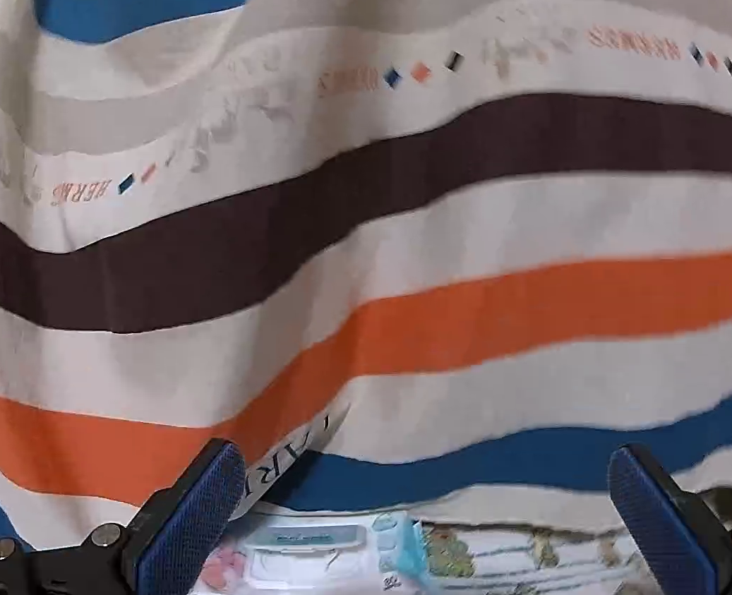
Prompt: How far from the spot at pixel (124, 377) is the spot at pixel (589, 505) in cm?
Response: ~39.2 cm.

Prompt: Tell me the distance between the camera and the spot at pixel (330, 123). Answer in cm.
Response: ~25.9 cm.

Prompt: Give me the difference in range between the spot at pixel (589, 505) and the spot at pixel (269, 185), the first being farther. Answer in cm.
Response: ~8.7 cm.

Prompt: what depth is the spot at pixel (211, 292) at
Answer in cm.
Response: ~23.6 cm.

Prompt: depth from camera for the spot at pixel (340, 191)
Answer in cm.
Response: ~29.4 cm.

